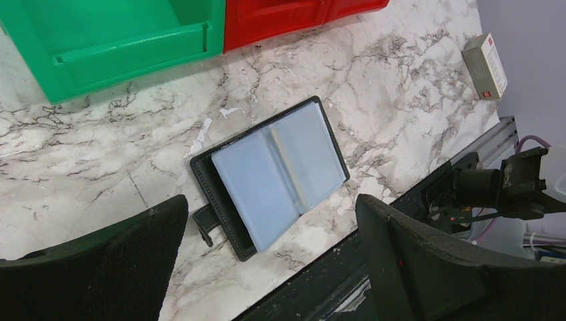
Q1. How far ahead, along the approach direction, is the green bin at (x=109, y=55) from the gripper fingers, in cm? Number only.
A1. 7.9

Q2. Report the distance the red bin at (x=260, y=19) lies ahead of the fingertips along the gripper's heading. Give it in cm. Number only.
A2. 15.7

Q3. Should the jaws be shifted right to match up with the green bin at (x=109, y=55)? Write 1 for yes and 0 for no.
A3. 0

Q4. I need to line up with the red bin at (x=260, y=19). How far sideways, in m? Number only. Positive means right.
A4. -0.012

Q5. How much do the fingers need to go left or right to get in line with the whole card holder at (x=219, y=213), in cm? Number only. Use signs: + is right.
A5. -4.9

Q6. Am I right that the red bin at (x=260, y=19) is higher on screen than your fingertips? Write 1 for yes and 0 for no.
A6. 1

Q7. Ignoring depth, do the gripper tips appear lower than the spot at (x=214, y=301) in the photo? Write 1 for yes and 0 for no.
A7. 0

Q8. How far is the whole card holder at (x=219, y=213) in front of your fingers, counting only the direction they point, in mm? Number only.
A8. 44

